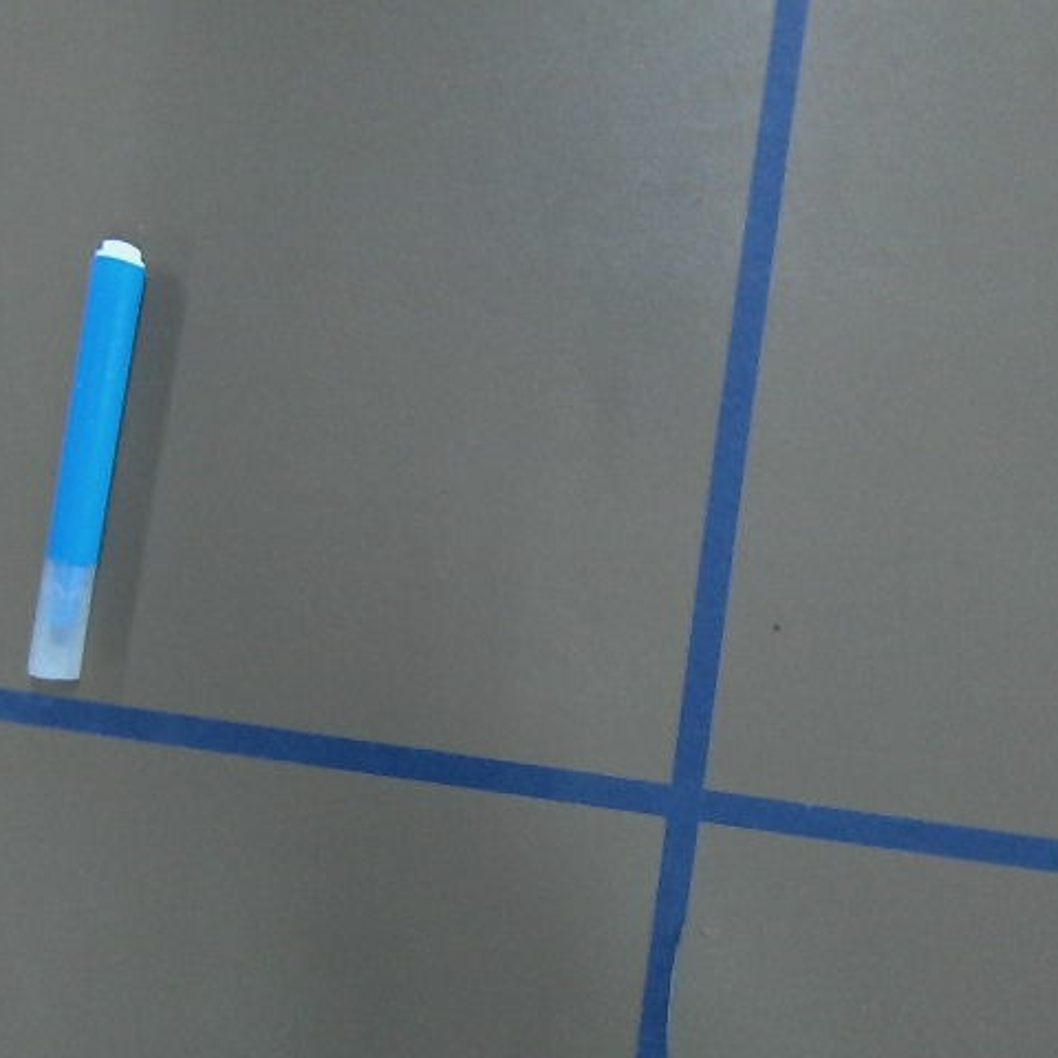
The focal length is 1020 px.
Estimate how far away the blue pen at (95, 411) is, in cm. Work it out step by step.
Real span ~ 13.6 cm
Edge pixels: (53, 680), (123, 242)
Span in the image = sqrt((123 - 53)**2 + (680 - 242)**2) = 444 px
Depth = focal length * real span / span in the image = 1020 * 13.6 / 444 = 31.2 cm
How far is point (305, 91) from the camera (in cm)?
32.3
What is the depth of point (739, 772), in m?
0.315
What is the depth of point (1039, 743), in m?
0.313
